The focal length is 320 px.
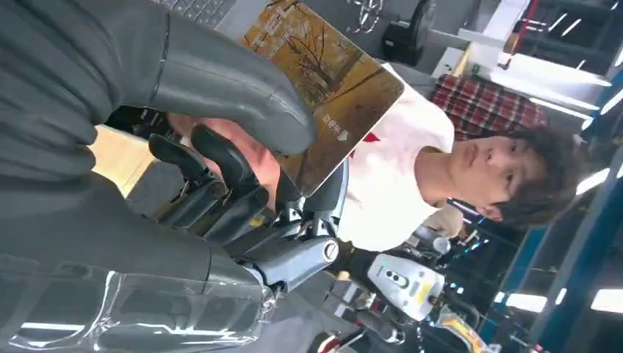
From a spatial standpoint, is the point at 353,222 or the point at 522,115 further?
the point at 522,115

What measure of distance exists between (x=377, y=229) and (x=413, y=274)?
1.11 m

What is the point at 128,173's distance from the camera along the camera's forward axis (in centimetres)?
51.1

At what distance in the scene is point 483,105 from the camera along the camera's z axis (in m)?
1.84

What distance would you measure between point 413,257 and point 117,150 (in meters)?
1.67

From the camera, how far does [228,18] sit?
20.60 inches

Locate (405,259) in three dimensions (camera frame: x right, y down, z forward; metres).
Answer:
(0.520, 0.445, 1.769)

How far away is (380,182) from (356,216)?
0.10 meters

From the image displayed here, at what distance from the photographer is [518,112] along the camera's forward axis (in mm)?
1810

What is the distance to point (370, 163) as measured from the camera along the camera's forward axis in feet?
2.41

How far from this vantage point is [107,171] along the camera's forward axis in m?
0.48

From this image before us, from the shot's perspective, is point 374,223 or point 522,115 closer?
point 374,223

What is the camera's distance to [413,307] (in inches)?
65.82

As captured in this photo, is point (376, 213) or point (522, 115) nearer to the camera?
point (376, 213)

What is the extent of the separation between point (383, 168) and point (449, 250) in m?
1.30

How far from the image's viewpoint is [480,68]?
271.7 centimetres

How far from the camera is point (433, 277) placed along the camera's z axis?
169.2 cm

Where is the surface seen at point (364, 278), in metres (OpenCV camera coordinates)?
(0.302, 0.567, 1.819)

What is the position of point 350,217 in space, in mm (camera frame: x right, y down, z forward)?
(88, 88, 737)

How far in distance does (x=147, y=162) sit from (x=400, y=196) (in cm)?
52.6

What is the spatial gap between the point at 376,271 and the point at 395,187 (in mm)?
1174
